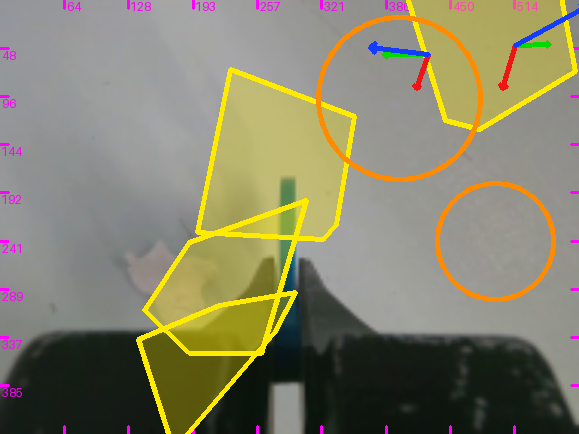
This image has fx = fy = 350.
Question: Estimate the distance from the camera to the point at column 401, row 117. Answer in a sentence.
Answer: The estimated depth of the point at column 401, row 117 from the camera is 28.9 cm.

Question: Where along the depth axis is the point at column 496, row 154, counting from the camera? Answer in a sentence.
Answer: Judging by eye, the point at column 496, row 154 is 28.7 cm from the camera.

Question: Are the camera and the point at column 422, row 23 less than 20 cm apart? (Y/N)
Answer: N.

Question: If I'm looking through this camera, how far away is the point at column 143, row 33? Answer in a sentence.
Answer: From the viewpoint of this photo, the point at column 143, row 33 is 29.5 cm away.

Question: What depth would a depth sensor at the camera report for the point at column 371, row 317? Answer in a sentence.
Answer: From where the picture was taken, the point at column 371, row 317 is about 29.5 cm away.

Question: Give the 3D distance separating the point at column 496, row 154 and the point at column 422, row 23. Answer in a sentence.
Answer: The vector from the point at column 496, row 154 to the point at column 422, row 23 has a length of 12.3 cm.

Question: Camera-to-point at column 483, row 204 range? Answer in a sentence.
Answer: Looking through the camera, the point at column 483, row 204 is about 28.9 cm away.

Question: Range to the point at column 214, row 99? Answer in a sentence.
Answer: Seen from the camera, the point at column 214, row 99 lies at a depth of 29.4 cm.

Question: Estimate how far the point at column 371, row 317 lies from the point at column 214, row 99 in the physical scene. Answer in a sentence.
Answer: The distance of the point at column 214, row 99 from the point at column 371, row 317 is about 22.5 cm.

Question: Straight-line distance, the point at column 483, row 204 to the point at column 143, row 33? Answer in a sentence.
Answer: The direct distance between the point at column 483, row 204 and the point at column 143, row 33 works out to 31.7 cm.

